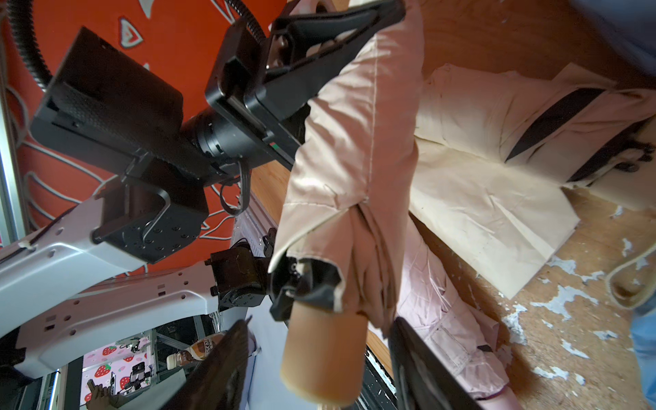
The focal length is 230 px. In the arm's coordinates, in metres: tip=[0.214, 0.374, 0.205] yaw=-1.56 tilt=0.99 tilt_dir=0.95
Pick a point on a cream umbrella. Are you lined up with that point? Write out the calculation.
Cream umbrella: at (373, 270)
Spot straight below the gripper: (472, 270)
Gap right in the image ≈ 0.024 m (measured parallel to the ground, though from here the point appears left of the landing spot)
Gap up in the image ≈ 0.027 m
Image right, in the arm's axes = (cos(yaw), sin(yaw)) = (cos(-1.56), sin(-1.56)) = (0.011, -1.000)
Image up, in the arm's axes = (-sin(yaw), cos(yaw)) = (1.000, 0.011)
Move = gap right × image right + gap up × image up = 0.024 × (0.011, -1.000) + 0.027 × (1.000, 0.011) = (0.027, -0.024) m
Goal = tip + move = (0.214, 0.374) + (0.027, -0.024) = (0.241, 0.350) m
Distance to move = √(0.027² + (-0.024)²) = 0.036 m
Lined up (within 0.02 m)? 0.036 ≥ 0.02, so no
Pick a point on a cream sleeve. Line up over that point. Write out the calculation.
Cream sleeve: at (355, 142)
Spot straight below the gripper: (472, 270)
Gap right in the image ≈ 0.012 m (measured parallel to the ground, though from here the point appears left of the landing spot)
Gap up in the image ≈ 0.073 m
Image right, in the arm's axes = (cos(yaw), sin(yaw)) = (cos(-1.56), sin(-1.56)) = (0.011, -1.000)
Image up, in the arm's axes = (-sin(yaw), cos(yaw)) = (1.000, 0.011)
Move = gap right × image right + gap up × image up = 0.012 × (0.011, -1.000) + 0.073 × (1.000, 0.011) = (0.073, -0.011) m
Goal = tip + move = (0.214, 0.374) + (0.073, -0.011) = (0.287, 0.363) m
Distance to move = √(0.073² + (-0.011)²) = 0.074 m
Lined up before moving (within 0.02 m)? 0.074 ≥ 0.02, so no
